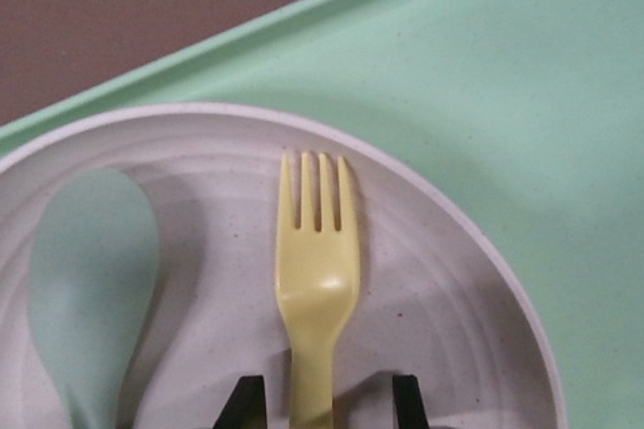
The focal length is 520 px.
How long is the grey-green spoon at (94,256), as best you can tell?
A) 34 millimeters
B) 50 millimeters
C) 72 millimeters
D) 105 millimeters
C
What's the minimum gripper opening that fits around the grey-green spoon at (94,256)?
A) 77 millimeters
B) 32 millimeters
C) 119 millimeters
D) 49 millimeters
B
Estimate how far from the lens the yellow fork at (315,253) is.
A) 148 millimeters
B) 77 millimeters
A
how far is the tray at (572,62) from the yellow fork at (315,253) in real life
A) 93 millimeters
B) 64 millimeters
A
